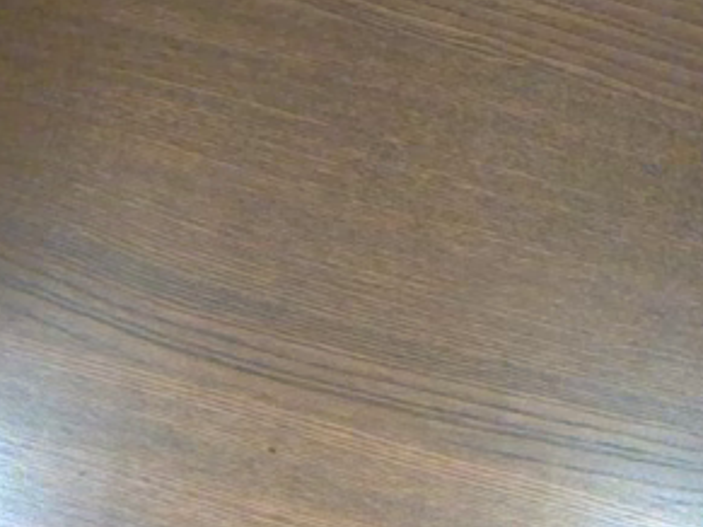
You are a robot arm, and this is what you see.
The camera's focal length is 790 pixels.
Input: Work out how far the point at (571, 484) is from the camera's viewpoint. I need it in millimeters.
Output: 364
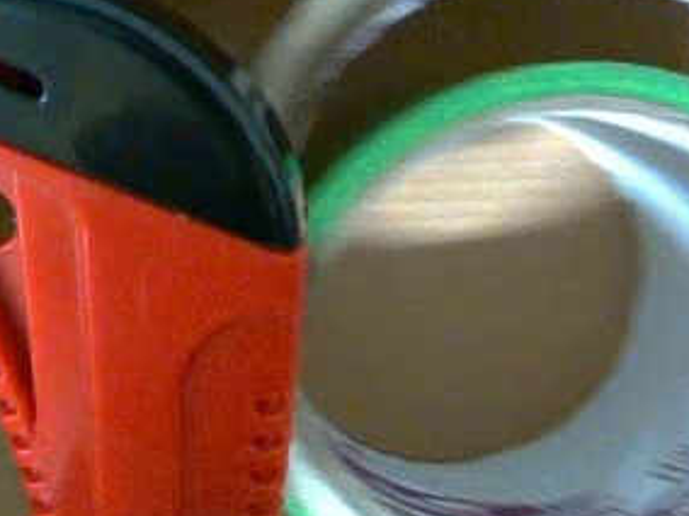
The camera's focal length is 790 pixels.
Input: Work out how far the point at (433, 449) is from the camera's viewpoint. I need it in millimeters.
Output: 183
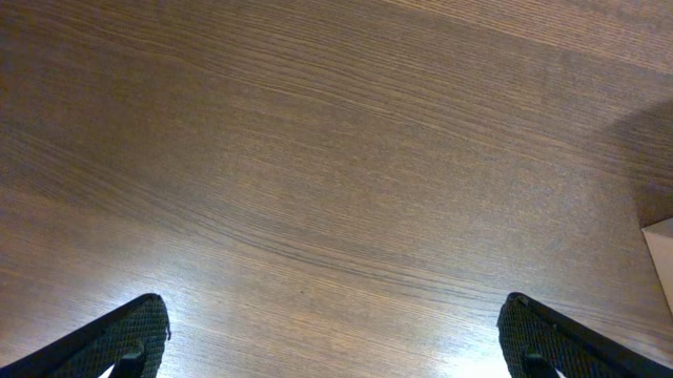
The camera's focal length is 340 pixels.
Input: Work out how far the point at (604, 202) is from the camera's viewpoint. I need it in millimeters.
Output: 332
